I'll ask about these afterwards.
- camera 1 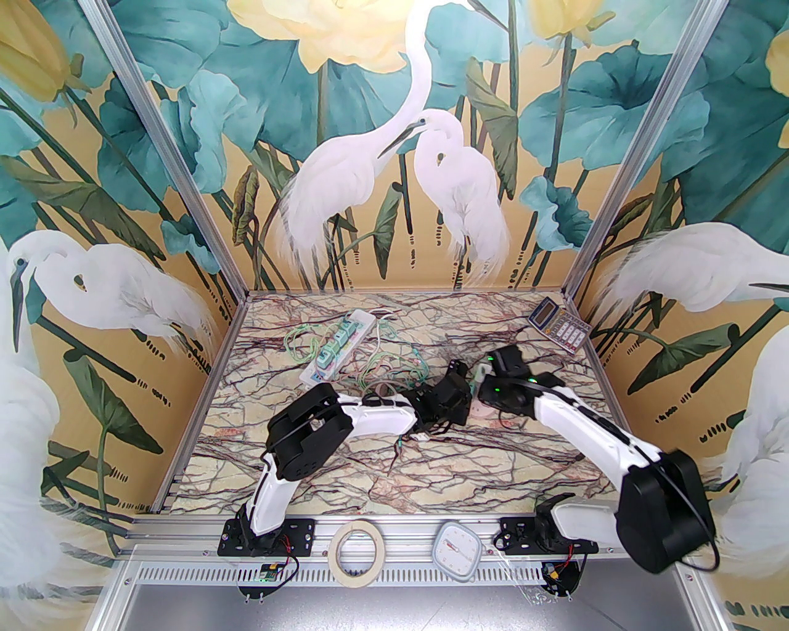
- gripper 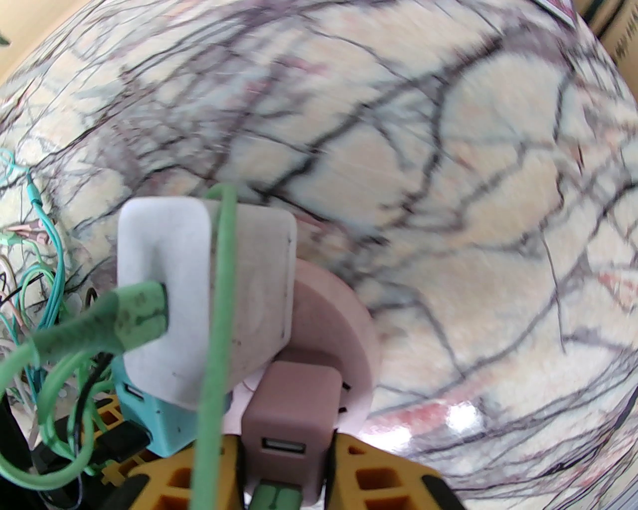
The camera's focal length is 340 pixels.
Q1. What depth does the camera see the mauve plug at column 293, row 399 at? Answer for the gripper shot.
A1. 3.4 in.

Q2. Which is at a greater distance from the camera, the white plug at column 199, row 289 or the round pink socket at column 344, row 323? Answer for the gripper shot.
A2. The round pink socket.

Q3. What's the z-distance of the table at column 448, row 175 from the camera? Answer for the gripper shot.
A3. 6.4 in.

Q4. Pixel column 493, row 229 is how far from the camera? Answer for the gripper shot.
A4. 6.1 in.

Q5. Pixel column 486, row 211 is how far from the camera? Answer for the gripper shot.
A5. 6.1 in.

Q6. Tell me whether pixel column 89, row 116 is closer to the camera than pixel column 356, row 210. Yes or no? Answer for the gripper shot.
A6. No.

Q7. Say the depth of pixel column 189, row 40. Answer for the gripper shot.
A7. 8.0 in.

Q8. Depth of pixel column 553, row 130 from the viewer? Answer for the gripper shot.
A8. 5.7 in.

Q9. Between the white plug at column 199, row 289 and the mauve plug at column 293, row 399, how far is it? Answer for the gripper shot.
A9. 1.6 in.

